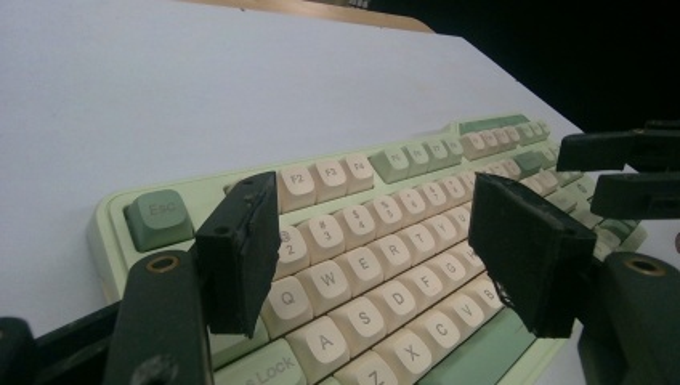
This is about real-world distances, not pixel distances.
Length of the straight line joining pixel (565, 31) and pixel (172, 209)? 101.7 centimetres
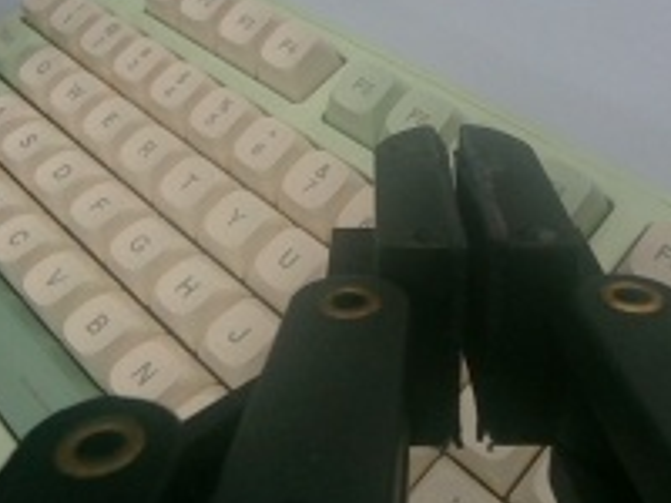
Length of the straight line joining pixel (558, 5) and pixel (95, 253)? 17.1 centimetres
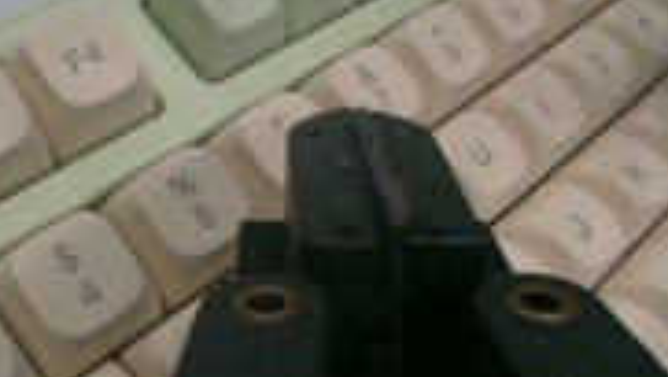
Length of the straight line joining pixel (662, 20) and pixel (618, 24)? 1.2 centimetres
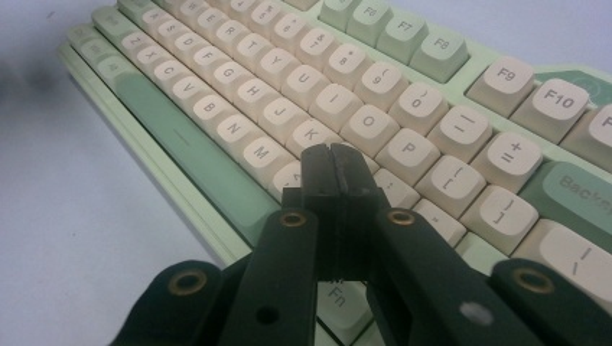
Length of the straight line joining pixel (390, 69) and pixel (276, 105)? 5.0 centimetres
